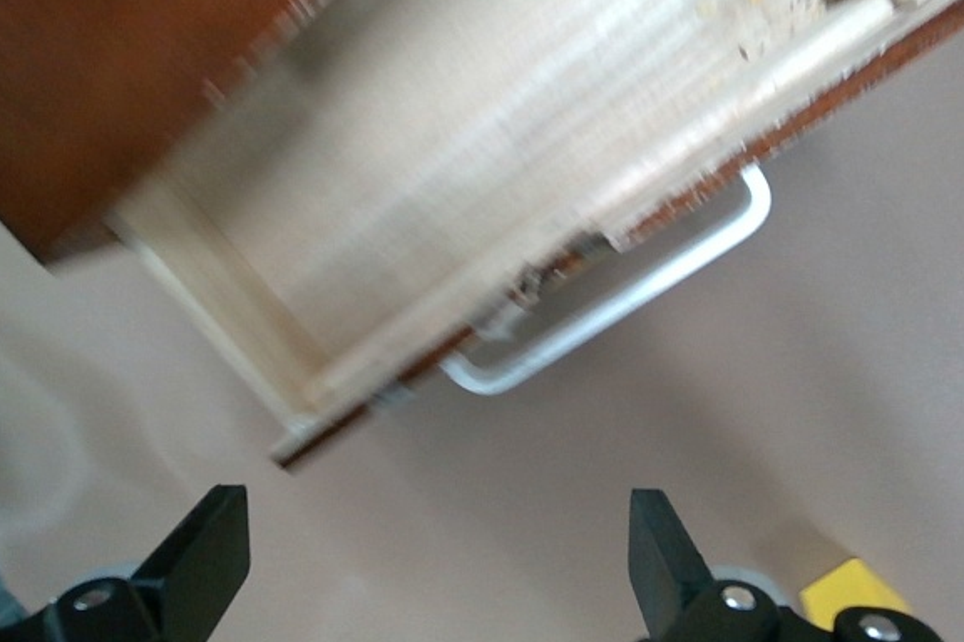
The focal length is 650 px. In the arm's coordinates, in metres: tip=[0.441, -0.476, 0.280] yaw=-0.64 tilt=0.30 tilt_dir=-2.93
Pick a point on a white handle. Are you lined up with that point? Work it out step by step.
White handle: pixel (707, 243)
Spot straight below the gripper: (508, 327)
Error right in the image ≈ 0.081 m
Error up in the image ≈ 0.029 m
Image right, in the arm's axes = (cos(yaw), sin(yaw)) = (cos(-0.64), sin(-0.64)) = (0.802, -0.597)
Image up, in the arm's axes = (-sin(yaw), cos(yaw)) = (0.597, 0.802)
Move = error right × image right + error up × image up = 0.081 × (0.802, -0.597) + 0.029 × (0.597, 0.802) = (0.082, -0.025) m
Target = tip + move = (0.441, -0.476) + (0.082, -0.025) = (0.523, -0.501) m
Distance to move = √(0.082² + (-0.025)²) = 0.086 m
Lined up (within 0.02 m)? 0.086 ≥ 0.02, so no
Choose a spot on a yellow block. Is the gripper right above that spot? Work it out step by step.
Yellow block: pixel (852, 585)
Spot straight below the gripper: (508, 327)
Error right in the image ≈ 0.216 m
Error up in the image ≈ -0.250 m
Image right, in the arm's axes = (cos(yaw), sin(yaw)) = (cos(-0.64), sin(-0.64)) = (0.802, -0.597)
Image up, in the arm's axes = (-sin(yaw), cos(yaw)) = (0.597, 0.802)
Move = error right × image right + error up × image up = 0.216 × (0.802, -0.597) + (-0.250) × (0.597, 0.802) = (0.024, -0.329) m
Target = tip + move = (0.441, -0.476) + (0.024, -0.329) = (0.465, -0.805) m
Distance to move = √(0.024² + (-0.329)²) = 0.330 m
Lined up (within 0.02 m)? 0.330 ≥ 0.02, so no
